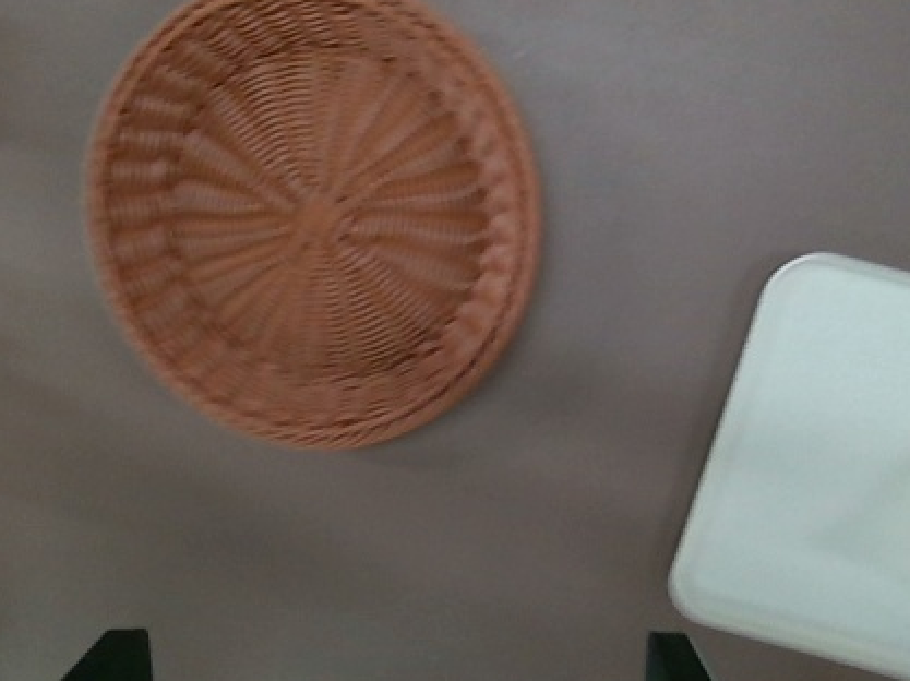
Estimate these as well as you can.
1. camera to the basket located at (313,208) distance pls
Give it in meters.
0.562 meters.
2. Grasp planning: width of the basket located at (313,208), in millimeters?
290 millimeters.
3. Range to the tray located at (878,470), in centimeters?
56.5 centimeters.
